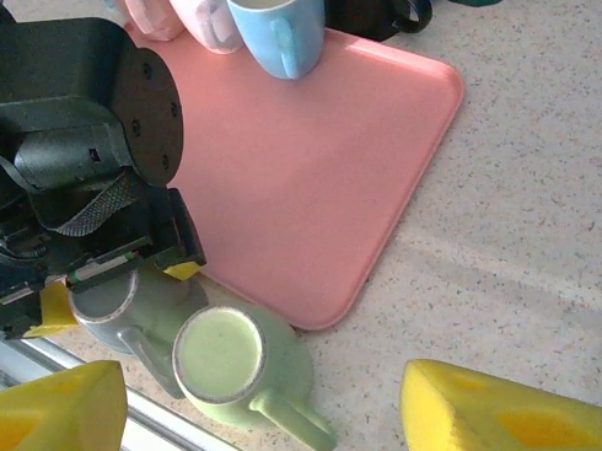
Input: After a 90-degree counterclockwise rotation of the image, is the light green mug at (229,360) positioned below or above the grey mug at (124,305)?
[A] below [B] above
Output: [B] above
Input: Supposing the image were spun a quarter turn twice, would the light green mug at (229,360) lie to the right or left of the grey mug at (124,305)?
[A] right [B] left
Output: [B] left
